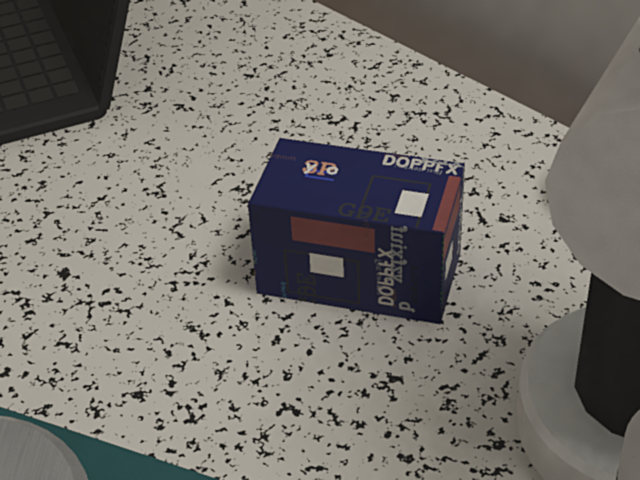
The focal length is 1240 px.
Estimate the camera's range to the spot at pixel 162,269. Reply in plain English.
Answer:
It's 0.794 m away.
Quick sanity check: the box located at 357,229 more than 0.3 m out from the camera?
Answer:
yes
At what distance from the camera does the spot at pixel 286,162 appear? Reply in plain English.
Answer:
Around 0.750 m.
